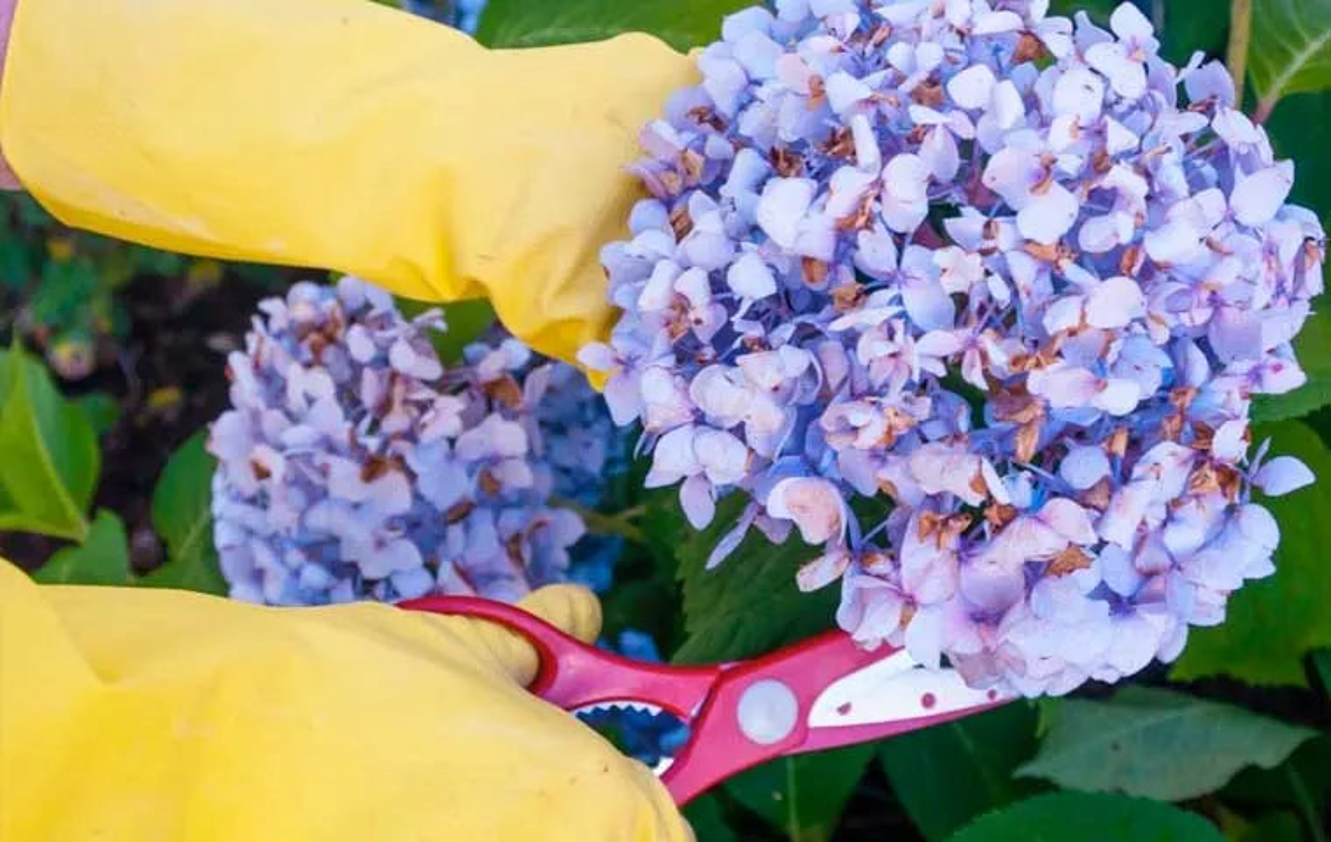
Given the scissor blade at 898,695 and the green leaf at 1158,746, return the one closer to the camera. the scissor blade
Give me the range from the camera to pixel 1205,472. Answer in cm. 55.4 centimeters
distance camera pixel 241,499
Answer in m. 0.756 meters
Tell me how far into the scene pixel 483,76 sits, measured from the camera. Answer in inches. 25.9 inches
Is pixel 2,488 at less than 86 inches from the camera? yes
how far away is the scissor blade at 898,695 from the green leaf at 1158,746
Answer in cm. 17.7 centimeters
